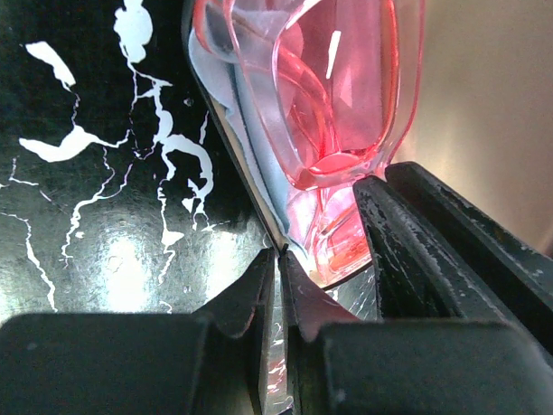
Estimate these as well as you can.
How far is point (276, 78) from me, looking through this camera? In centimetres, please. 9.5
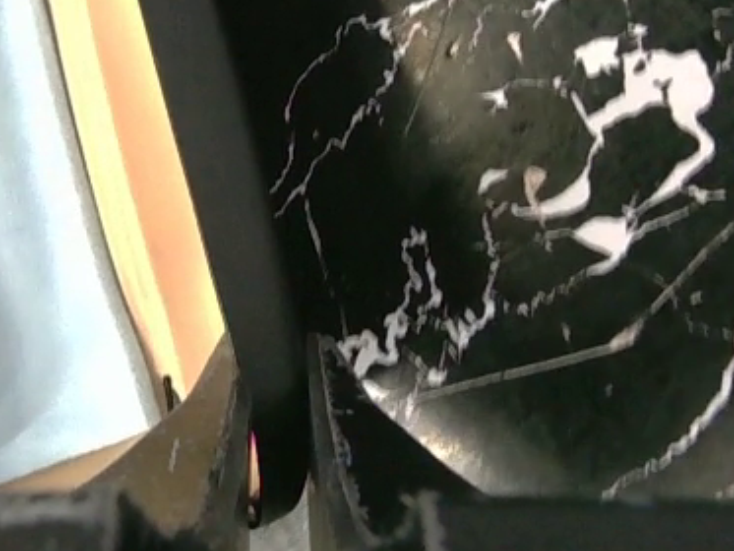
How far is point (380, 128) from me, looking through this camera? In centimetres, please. 16.2
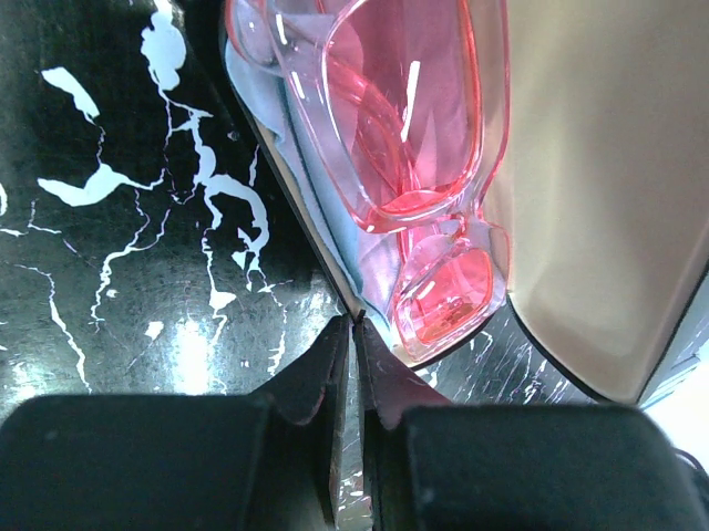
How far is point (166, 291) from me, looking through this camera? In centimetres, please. 12.3
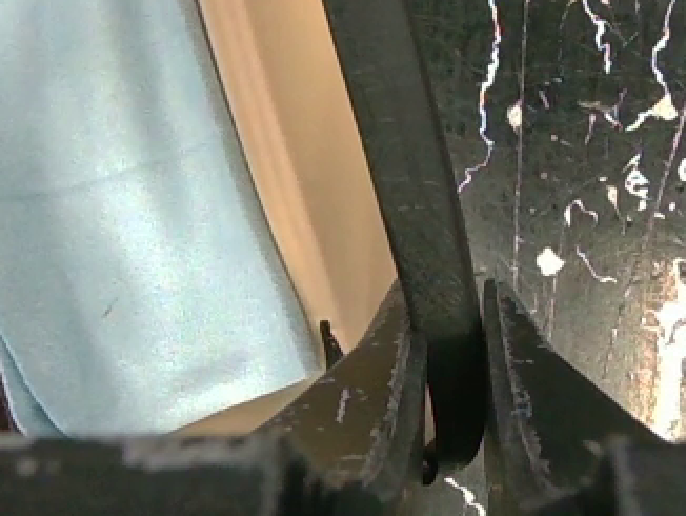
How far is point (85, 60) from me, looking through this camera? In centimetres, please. 17.5
